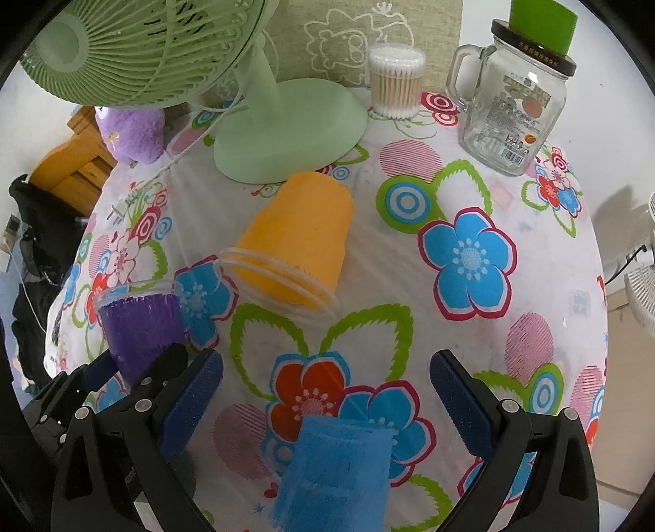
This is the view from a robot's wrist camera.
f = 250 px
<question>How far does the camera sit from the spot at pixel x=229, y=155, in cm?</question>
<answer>22.3 cm</answer>
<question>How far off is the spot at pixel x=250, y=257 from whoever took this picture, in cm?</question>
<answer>11.6 cm</answer>
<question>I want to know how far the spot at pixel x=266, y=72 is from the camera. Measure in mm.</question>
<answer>166 mm</answer>
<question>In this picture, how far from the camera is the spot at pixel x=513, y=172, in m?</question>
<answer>0.175 m</answer>
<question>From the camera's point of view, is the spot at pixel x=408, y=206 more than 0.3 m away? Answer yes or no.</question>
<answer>No</answer>
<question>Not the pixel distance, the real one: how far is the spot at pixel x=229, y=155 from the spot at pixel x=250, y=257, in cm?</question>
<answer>17.1 cm</answer>
